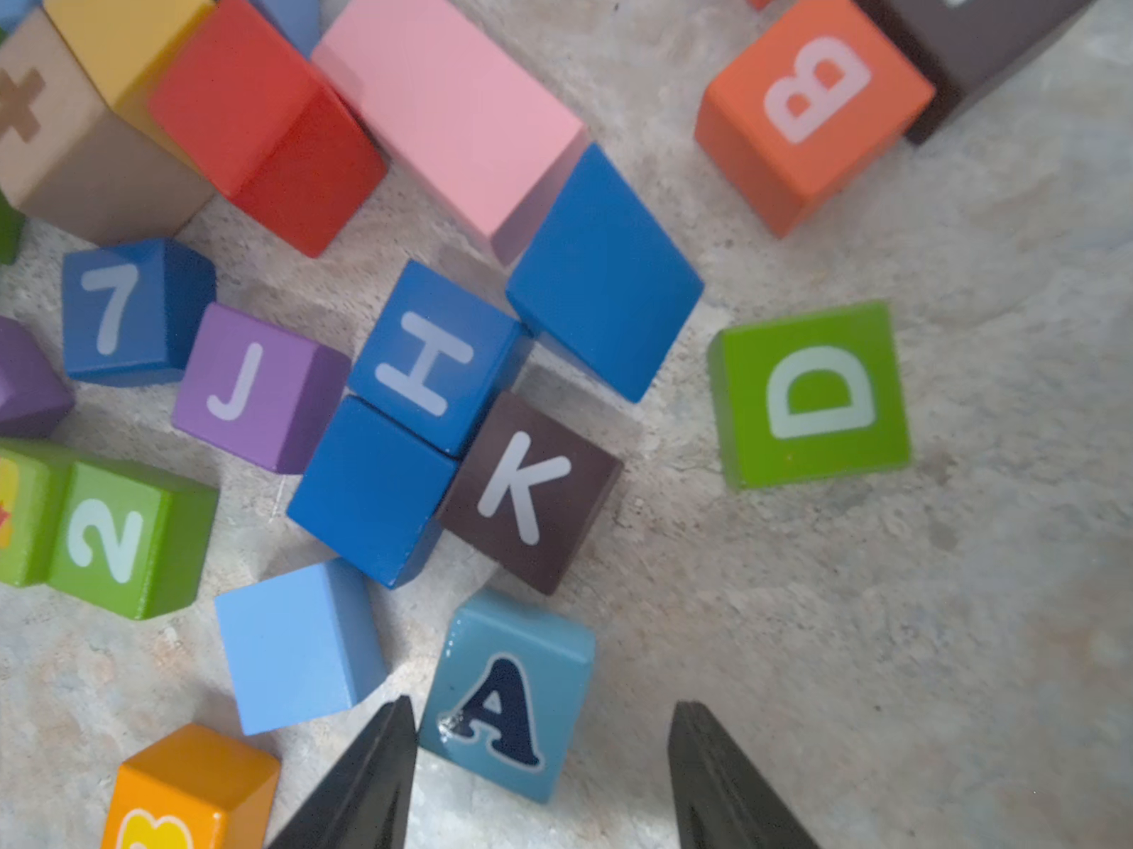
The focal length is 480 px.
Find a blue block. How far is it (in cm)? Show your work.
Position in the image: (512, 678)
Edge pixels: (438, 666), (576, 719)
Span in pixels = √((576 - 438)² + (719 - 666)²) = 148 px
Physical span ≈ 2.9 cm
Distance = focal length · physical span / span in pixels = 480 · 2.9 / 148 = 9.4 cm
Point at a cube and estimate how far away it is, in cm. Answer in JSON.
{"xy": [299, 633], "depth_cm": 10.7}
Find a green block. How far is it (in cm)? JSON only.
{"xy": [810, 412], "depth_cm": 9.1}
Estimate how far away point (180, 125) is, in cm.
9.8
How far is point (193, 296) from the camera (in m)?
0.123
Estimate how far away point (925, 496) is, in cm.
10.3
